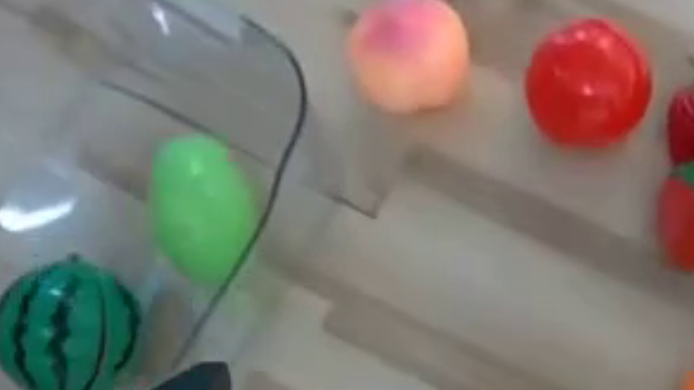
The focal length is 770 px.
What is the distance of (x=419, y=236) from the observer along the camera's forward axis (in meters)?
0.362

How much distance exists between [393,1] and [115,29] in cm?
15.6

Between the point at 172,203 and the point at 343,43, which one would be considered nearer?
the point at 172,203

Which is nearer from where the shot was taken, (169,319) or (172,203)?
(172,203)

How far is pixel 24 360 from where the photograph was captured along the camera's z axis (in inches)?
13.17

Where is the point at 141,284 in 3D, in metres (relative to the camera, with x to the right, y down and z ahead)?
(-0.099, 0.044, 0.386)

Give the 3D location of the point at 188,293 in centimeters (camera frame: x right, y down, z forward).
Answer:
(-7.5, 4.8, 38.0)

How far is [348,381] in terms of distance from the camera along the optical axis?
0.354 metres

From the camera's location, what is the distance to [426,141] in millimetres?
371

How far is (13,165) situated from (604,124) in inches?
11.60

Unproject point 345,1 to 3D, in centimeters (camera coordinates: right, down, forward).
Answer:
(0.0, -9.5, 39.6)

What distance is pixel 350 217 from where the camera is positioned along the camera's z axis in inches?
14.61

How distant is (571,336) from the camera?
33.6 centimetres

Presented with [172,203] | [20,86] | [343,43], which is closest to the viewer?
[172,203]

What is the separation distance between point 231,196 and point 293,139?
0.058 m

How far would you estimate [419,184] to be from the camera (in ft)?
1.205

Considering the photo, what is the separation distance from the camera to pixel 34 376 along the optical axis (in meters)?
0.335

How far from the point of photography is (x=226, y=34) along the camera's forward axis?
406mm

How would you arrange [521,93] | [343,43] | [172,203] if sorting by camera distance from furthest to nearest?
[343,43]
[521,93]
[172,203]

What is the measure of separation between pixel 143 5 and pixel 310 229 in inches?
5.90

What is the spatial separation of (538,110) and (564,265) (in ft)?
0.230

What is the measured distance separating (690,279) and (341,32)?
203 millimetres

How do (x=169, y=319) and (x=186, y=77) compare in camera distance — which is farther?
(x=186, y=77)
